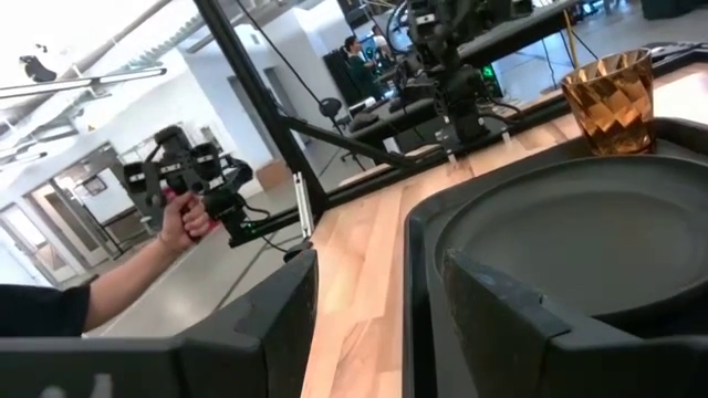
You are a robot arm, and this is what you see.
The distance between the lens and the spot at pixel <120, 77> is 4755 mm.
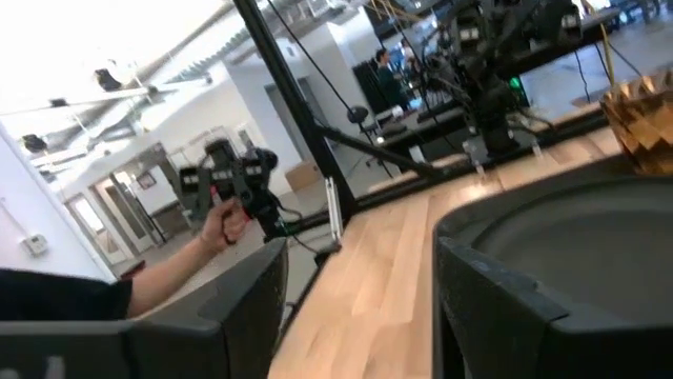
The distance between the lens and the spot at pixel <492, 215> is 509 mm.
